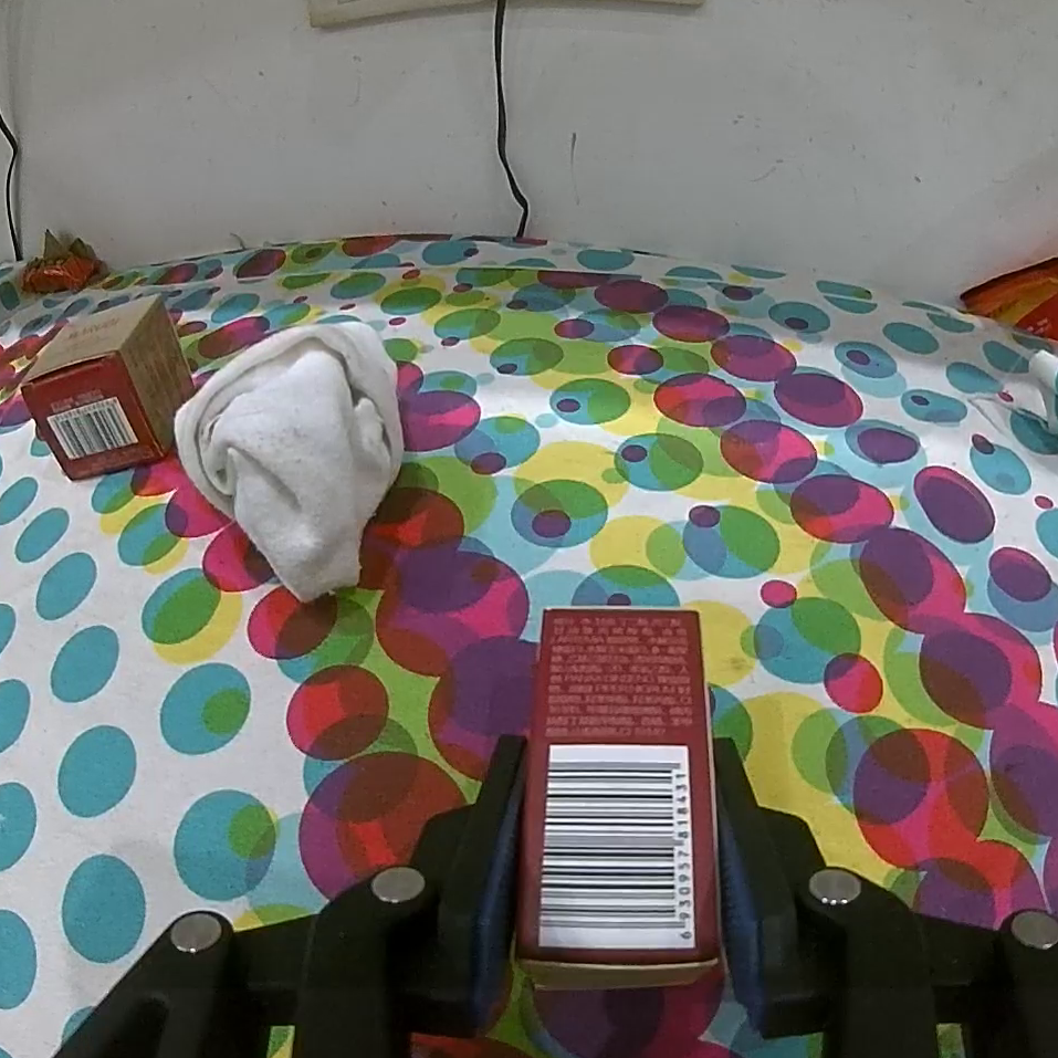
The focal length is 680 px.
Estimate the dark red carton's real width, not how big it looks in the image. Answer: Roughly 28 millimetres.
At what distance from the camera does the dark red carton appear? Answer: Somewhere near 98 millimetres.
